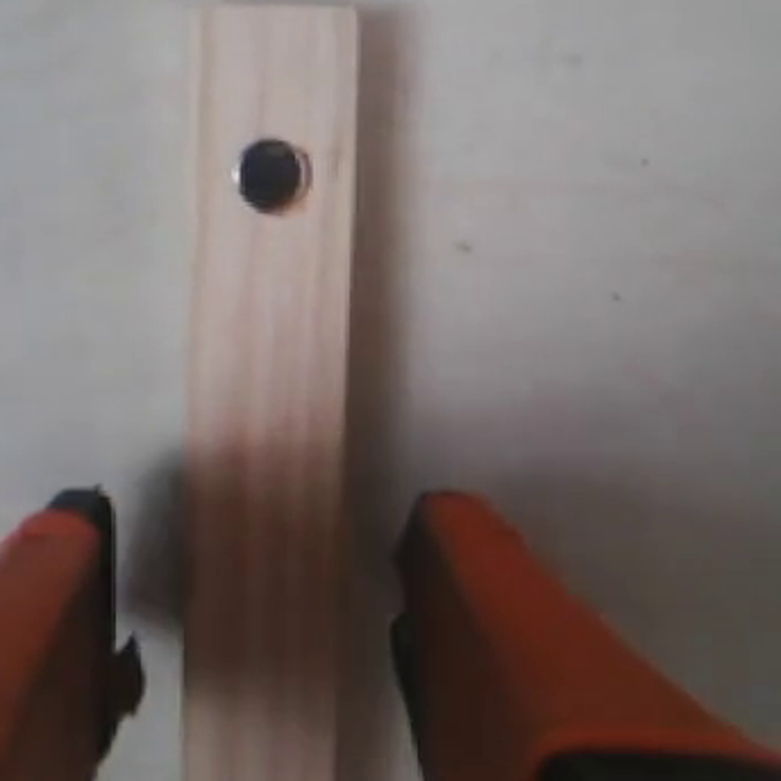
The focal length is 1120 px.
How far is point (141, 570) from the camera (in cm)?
13.4
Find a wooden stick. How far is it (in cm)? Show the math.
Pixel: (273, 62)
Edge pixels: (190, 434), (342, 438)
Apparent size = sqrt((342 - 190)^2 + (438 - 434)^2) = 152 px
Real size: about 1.6 cm
Depth = focal length * real size / apparent size = 1120 * 1.6 / 152 = 11.8 cm
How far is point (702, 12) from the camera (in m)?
0.125
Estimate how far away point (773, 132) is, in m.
0.127
